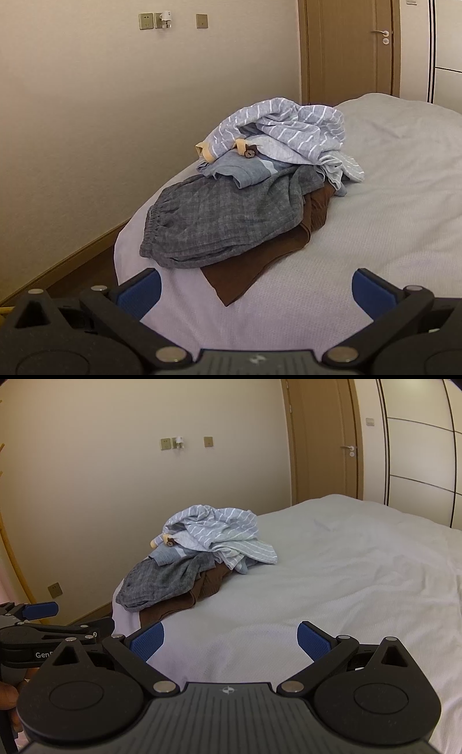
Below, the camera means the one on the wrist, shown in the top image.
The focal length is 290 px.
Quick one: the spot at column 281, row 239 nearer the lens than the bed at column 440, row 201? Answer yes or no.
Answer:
yes
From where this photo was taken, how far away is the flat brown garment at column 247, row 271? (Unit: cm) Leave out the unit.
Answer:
33.8
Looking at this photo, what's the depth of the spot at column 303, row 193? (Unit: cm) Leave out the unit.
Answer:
38.5
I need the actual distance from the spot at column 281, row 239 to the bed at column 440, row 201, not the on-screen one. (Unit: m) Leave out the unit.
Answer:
0.342
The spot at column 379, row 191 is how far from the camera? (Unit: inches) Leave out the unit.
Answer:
19.1
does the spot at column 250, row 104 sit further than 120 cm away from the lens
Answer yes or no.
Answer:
yes
